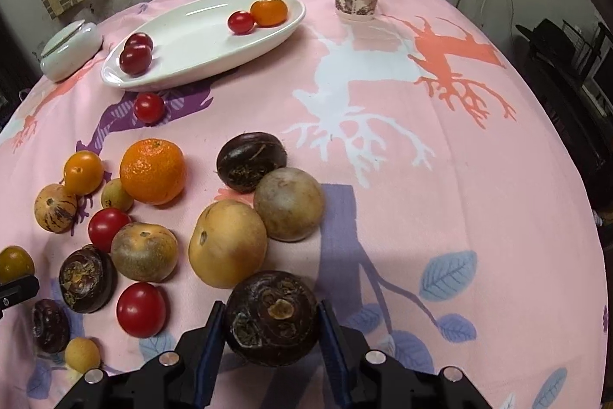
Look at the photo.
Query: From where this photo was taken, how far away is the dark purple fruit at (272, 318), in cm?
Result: 10.5
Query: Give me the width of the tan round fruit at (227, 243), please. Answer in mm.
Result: 38
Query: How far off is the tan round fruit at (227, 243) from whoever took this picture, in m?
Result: 0.122
